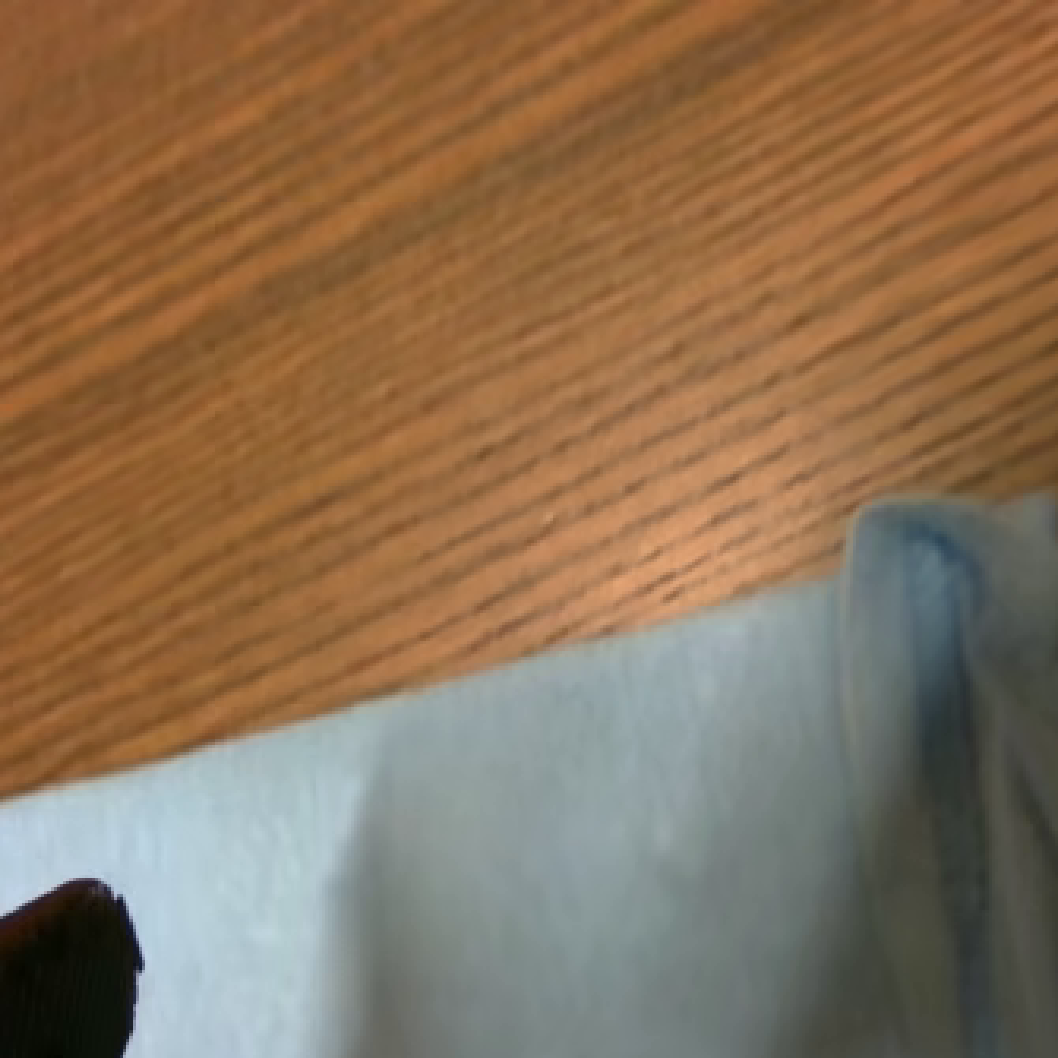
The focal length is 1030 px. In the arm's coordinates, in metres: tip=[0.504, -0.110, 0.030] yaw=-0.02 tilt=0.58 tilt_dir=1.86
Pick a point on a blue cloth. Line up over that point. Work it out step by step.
Blue cloth: at (671, 882)
Going straight down, the gripper lands at: (664, 872)
Error right in the picture ≈ 0.000 m
Error up in the picture ≈ -0.001 m
Picture right, in the arm's axes = (cos(yaw), sin(yaw)) = (cos(-0.02), sin(-0.02)) = (1.000, -0.020)
Picture up, in the arm's axes = (-sin(yaw), cos(yaw)) = (0.020, 1.000)
Move = error right · picture right + error up · picture up = 0.000 · (1.000, -0.020) + (-0.001) · (0.020, 1.000) = (0.000, -0.001) m
New position = tip + move = (0.504, -0.110) + (0.000, -0.001) = (0.504, -0.111) m
Length of the move = √(0.000² + (-0.001)²) = 0.001 m
Lined up before moving (within 0.02 m)? 0.001 < 0.02, so yes
